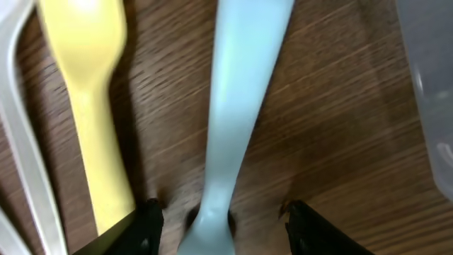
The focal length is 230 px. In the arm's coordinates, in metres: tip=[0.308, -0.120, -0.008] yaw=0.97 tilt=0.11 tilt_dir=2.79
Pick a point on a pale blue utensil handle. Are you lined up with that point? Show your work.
Pale blue utensil handle: at (237, 106)
Spot straight below the gripper: (224, 209)
Gap right in the picture ≈ 0.004 m
Gap up in the picture ≈ 0.044 m
Picture right, in the arm's axes = (cos(yaw), sin(yaw)) = (cos(0.97), sin(0.97)) = (0.565, 0.825)
Picture up, in the arm's axes = (-sin(yaw), cos(yaw)) = (-0.825, 0.565)
Move = gap right × picture right + gap up × picture up = 0.004 × (0.565, 0.825) + 0.044 × (-0.825, 0.565) = (-0.034, 0.028) m
Target = tip + move = (0.308, -0.120) + (-0.034, 0.028) = (0.274, -0.092) m
Length of the move = √((-0.034)² + 0.028²) = 0.044 m
Lined up (within 0.02 m)? 0.044 ≥ 0.02, so no
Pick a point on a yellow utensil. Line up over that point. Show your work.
Yellow utensil: at (93, 84)
Spot straight below the gripper: (224, 209)
Gap right in the picture ≈ -0.042 m
Gap up in the picture ≈ 0.052 m
Picture right, in the arm's axes = (cos(yaw), sin(yaw)) = (cos(0.97), sin(0.97)) = (0.565, 0.825)
Picture up, in the arm's axes = (-sin(yaw), cos(yaw)) = (-0.825, 0.565)
Move = gap right × picture right + gap up × picture up = -0.042 × (0.565, 0.825) + 0.052 × (-0.825, 0.565) = (-0.067, -0.005) m
Target = tip + move = (0.308, -0.120) + (-0.067, -0.005) = (0.241, -0.125) m
Length of the move = √((-0.067)² + (-0.005)²) = 0.067 m
Lined up before the move (within 0.02 m)? 0.067 ≥ 0.02, so no
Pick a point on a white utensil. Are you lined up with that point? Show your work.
White utensil: at (25, 163)
Spot straight below the gripper: (224, 209)
Gap right in the picture ≈ -0.081 m
Gap up in the picture ≈ 0.019 m
Picture right, in the arm's axes = (cos(yaw), sin(yaw)) = (cos(0.97), sin(0.97)) = (0.565, 0.825)
Picture up, in the arm's axes = (-sin(yaw), cos(yaw)) = (-0.825, 0.565)
Move = gap right × picture right + gap up × picture up = -0.081 × (0.565, 0.825) + 0.019 × (-0.825, 0.565) = (-0.061, -0.056) m
Target = tip + move = (0.308, -0.120) + (-0.061, -0.056) = (0.247, -0.176) m
Length of the move = √((-0.061)² + (-0.056)²) = 0.083 m
Lined up (within 0.02 m)? 0.083 ≥ 0.02, so no
